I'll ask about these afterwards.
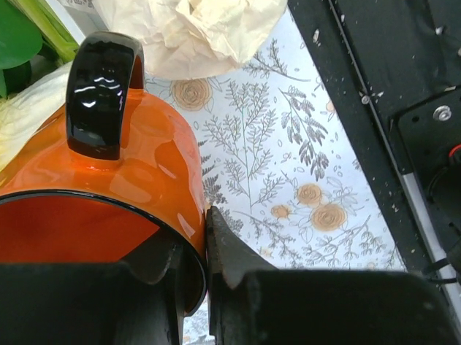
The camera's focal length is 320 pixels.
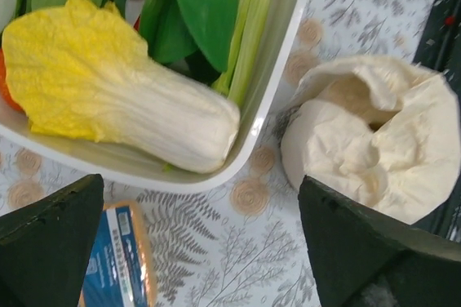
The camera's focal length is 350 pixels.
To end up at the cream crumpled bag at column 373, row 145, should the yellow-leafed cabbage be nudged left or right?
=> right
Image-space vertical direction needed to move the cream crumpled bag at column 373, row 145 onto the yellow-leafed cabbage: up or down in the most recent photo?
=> up
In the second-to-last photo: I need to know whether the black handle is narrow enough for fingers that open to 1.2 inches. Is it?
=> yes
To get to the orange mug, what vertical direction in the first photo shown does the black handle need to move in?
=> down
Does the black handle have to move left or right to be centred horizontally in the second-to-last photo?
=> right
